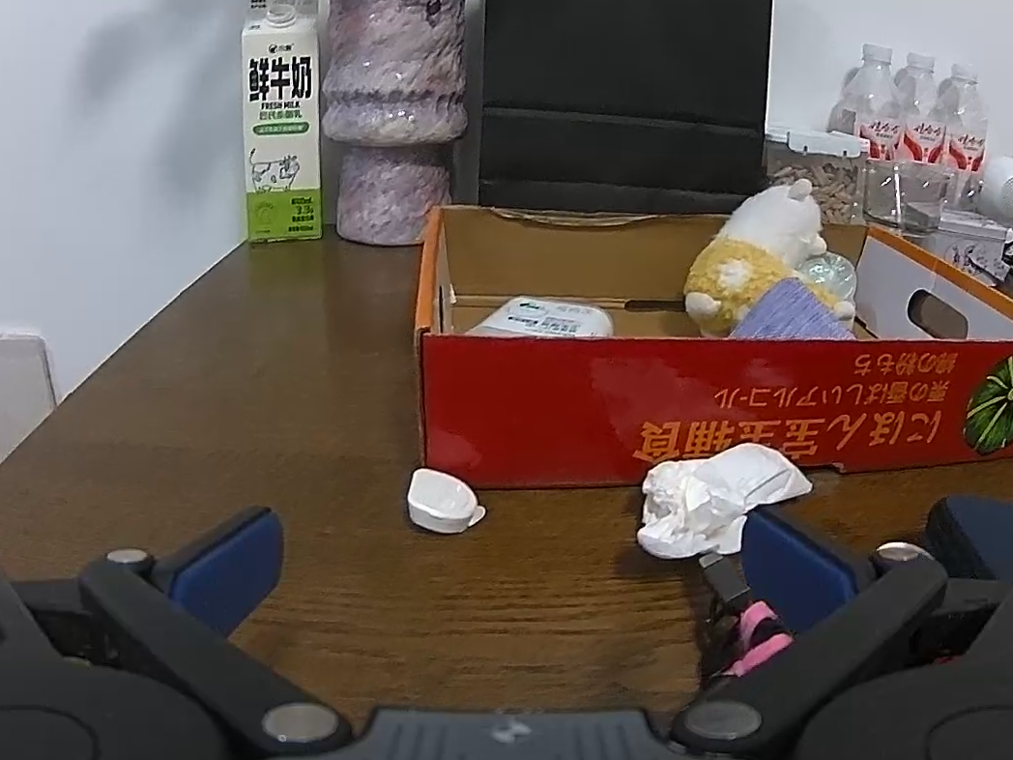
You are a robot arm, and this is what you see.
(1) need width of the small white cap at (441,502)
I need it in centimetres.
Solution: About 3.2 centimetres.
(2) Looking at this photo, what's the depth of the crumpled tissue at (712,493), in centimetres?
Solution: About 26.2 centimetres.
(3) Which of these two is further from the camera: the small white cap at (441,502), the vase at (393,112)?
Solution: The vase.
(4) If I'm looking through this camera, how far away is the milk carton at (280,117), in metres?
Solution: About 0.618 metres.
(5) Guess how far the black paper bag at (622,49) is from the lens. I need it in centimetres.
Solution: About 58.7 centimetres.
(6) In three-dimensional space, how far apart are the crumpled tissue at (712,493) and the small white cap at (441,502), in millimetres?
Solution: About 103 millimetres.
